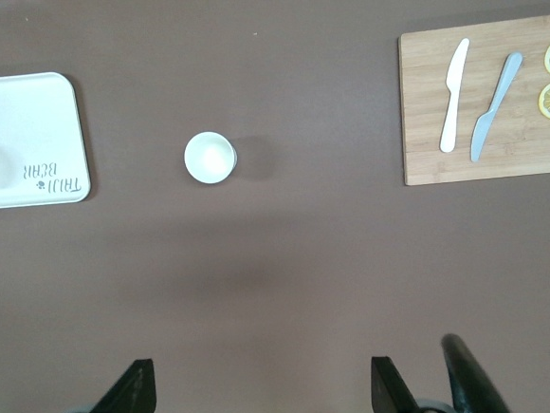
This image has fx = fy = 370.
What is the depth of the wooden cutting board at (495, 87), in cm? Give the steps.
True size ~ 24.0 cm
Opposite edges: (490, 23), (503, 176)
Size in the image = sqrt((503 - 490)**2 + (176 - 23)**2) = 154 px
Distance from the camera = focal length * true size / size in the image = 370 * 24.0 / 154 = 57.7 cm
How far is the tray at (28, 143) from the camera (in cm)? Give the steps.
True size ~ 22.4 cm
Opposite edges: (26, 75), (36, 204)
Size in the image = sqrt((36 - 26)**2 + (204 - 75)**2) = 129 px
Distance from the camera = focal length * true size / size in the image = 370 * 22.4 / 129 = 64.2 cm
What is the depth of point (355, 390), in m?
0.71
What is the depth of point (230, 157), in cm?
55.6
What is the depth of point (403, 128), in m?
0.60
